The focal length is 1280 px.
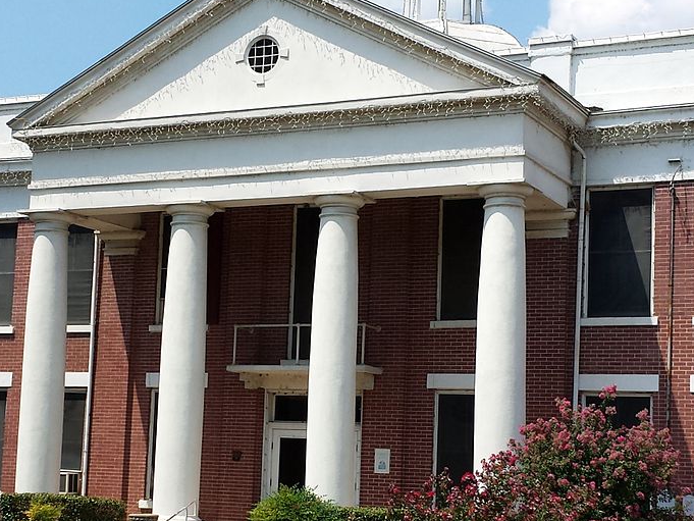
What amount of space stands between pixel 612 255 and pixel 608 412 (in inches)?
177

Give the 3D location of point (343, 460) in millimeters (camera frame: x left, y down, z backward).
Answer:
(55, 3557, -22749)

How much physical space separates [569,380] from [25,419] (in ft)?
35.9

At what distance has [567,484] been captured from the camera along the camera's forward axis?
17359 mm

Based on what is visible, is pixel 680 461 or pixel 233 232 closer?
pixel 680 461

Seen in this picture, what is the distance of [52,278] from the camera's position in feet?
86.9

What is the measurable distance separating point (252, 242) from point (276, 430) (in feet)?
13.4

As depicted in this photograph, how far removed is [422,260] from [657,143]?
16.9 feet

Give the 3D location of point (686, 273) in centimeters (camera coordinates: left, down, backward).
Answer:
(-629, 25, -2384)

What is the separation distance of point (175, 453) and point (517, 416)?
21.8 feet

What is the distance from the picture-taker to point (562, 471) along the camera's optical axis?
2027cm

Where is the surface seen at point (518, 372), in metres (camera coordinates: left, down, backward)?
(-2.95, 1.93, -22.08)

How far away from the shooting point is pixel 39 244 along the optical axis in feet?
87.4

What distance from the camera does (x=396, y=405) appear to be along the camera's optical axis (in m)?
25.7

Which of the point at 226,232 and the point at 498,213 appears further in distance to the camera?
the point at 226,232

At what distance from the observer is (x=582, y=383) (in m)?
24.2

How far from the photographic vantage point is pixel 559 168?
78.9 feet

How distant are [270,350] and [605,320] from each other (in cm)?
720

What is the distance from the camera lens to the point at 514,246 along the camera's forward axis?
22.5 metres

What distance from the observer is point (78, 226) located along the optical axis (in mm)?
29791

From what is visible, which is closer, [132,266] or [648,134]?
[648,134]
